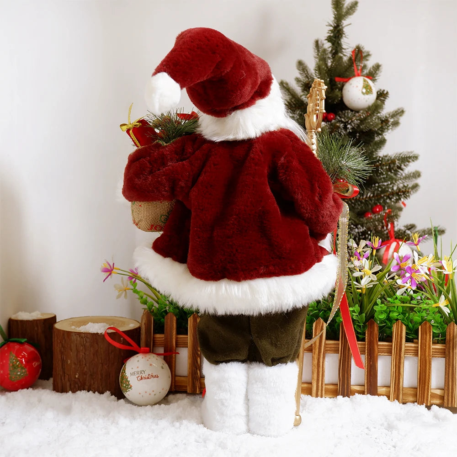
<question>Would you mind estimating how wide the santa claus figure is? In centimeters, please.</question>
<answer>21.7 cm</answer>
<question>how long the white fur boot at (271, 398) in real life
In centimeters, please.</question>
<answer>7.6 cm</answer>
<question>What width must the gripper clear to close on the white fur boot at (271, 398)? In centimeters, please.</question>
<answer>5.0 cm</answer>
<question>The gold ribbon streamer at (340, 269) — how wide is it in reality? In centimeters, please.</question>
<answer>1.0 cm</answer>
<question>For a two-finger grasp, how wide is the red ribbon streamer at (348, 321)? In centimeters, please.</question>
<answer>1.0 cm</answer>
